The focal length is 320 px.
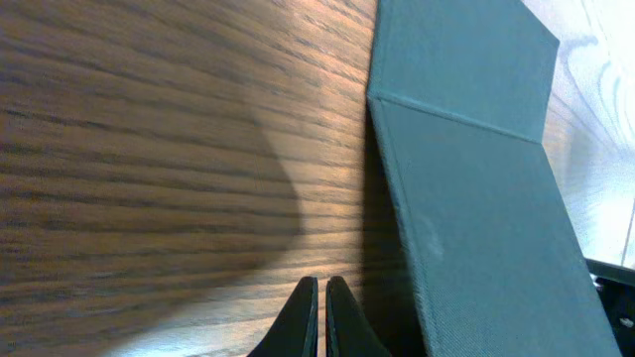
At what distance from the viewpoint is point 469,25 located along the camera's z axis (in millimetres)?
158

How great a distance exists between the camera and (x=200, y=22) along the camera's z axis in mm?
79

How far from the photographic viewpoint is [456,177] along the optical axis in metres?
0.141

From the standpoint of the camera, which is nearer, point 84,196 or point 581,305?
point 84,196

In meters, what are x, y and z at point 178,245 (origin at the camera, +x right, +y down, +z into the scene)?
(-0.037, 0.017, 0.084)

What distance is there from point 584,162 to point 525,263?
0.949 ft

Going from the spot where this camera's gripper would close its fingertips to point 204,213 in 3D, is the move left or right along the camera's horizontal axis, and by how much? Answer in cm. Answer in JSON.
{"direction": "left", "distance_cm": 3.0}

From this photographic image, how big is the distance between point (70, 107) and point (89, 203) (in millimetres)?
21

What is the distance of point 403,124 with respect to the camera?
5.08 inches

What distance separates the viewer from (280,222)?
10.4 cm

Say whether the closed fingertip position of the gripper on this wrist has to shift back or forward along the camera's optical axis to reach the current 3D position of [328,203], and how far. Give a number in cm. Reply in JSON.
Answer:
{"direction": "forward", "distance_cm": 2.1}

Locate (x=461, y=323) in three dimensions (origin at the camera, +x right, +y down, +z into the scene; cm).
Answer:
(4.8, 4.9, 10.9)

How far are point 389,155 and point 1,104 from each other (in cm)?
10.3

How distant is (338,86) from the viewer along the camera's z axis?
0.111 meters

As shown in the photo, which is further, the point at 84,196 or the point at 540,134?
the point at 540,134

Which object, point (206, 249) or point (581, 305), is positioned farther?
point (581, 305)

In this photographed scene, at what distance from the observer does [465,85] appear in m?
0.164

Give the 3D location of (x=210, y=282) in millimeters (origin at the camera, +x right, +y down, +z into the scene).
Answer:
(-31, 29, 92)

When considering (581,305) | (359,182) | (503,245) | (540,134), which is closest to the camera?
(359,182)

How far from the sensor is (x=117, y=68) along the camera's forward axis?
0.070 metres

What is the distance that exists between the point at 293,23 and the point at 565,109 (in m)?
0.291

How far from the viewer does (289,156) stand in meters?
0.102

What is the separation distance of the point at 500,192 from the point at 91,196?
0.174 metres

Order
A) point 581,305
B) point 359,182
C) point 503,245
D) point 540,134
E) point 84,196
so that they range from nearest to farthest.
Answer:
1. point 84,196
2. point 359,182
3. point 503,245
4. point 581,305
5. point 540,134

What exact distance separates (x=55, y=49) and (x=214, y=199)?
47mm

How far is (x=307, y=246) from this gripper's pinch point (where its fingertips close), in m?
0.021

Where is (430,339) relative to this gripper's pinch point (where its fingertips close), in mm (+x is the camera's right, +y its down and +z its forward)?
(35, 16, 3)
